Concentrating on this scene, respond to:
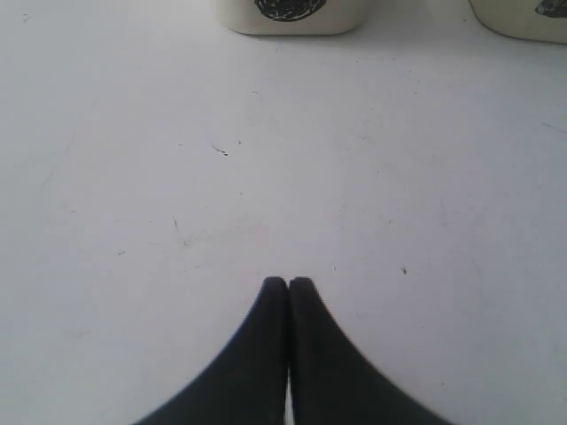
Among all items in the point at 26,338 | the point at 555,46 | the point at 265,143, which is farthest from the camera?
the point at 555,46

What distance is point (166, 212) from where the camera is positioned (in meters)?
0.271

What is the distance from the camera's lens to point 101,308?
0.224 meters

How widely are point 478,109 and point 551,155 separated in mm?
68

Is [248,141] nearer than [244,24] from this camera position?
Yes

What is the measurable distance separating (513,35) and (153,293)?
1.414 feet

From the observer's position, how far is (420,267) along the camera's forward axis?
0.839 feet

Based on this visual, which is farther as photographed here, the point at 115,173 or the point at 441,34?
the point at 441,34

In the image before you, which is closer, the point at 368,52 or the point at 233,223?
the point at 233,223

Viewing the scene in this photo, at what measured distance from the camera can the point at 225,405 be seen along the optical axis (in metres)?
0.063

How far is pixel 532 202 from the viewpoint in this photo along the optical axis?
30.1cm

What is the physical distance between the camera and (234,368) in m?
0.074

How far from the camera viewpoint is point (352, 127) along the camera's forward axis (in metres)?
0.342

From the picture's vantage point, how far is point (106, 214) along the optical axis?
10.46 inches

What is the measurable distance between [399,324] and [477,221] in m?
0.098

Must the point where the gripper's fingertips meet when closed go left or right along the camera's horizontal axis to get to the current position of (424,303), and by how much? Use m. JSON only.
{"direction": "right", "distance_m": 0.077}

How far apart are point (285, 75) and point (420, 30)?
6.89 inches

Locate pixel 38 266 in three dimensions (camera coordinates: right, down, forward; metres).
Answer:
(-0.132, 0.040, 0.239)

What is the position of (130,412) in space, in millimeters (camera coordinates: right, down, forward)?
(-66, 96, 193)

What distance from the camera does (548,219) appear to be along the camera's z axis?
0.292 m

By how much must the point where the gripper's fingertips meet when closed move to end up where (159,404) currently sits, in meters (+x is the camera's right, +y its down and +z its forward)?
(-0.056, 0.062, 0.076)

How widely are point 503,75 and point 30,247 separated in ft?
1.346

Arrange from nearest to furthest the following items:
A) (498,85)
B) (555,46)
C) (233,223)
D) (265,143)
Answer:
(233,223)
(265,143)
(498,85)
(555,46)

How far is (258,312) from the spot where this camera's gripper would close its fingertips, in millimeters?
26

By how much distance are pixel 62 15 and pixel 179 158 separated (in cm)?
23.8

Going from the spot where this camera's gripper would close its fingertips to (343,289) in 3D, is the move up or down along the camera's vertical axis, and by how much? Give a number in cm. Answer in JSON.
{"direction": "down", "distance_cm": 2.2}

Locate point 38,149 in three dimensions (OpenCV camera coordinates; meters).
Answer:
(-0.166, -0.030, 0.300)
